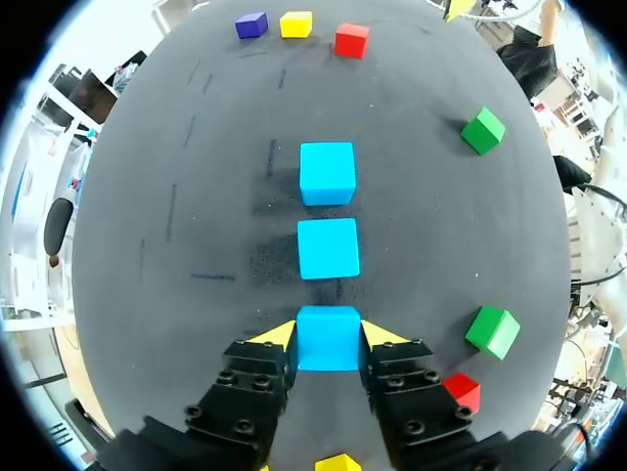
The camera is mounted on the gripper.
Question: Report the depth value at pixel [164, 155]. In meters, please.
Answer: 0.15m

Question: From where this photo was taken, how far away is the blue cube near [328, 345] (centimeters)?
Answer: 9cm

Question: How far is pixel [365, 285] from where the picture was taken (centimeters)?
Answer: 13cm

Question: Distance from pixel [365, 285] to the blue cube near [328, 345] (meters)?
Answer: 0.05m

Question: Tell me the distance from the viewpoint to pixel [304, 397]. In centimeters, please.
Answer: 12cm

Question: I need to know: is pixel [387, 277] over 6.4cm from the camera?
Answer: yes

